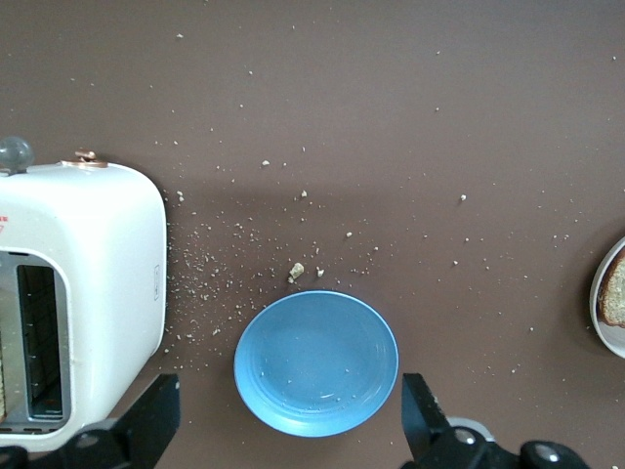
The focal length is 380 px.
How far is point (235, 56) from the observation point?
387 mm

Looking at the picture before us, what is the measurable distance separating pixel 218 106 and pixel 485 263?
360 millimetres

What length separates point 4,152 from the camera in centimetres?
25.9

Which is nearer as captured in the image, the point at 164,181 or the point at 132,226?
the point at 132,226

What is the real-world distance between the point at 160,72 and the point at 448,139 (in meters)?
0.316

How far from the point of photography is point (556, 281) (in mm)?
474

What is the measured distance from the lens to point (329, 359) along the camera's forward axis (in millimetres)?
471

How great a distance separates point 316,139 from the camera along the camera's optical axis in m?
0.413

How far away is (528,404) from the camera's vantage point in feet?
1.691

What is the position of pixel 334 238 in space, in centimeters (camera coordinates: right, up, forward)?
(2.2, -0.1, 44.1)

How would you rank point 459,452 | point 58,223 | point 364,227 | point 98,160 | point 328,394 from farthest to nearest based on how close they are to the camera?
point 328,394 > point 364,227 > point 98,160 > point 58,223 > point 459,452

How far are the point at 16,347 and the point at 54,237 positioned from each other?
9.4 centimetres

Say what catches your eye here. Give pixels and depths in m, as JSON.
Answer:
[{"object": "blue plate", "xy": [314, 362], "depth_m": 0.472}, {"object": "white toaster", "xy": [89, 283], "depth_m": 0.271}]

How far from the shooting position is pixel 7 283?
26.7 centimetres

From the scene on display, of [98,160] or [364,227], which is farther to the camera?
[364,227]

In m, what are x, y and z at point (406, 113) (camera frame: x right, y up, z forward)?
(0.100, 0.136, 0.413)

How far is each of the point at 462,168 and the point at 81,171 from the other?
384 millimetres

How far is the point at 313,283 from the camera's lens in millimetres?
452
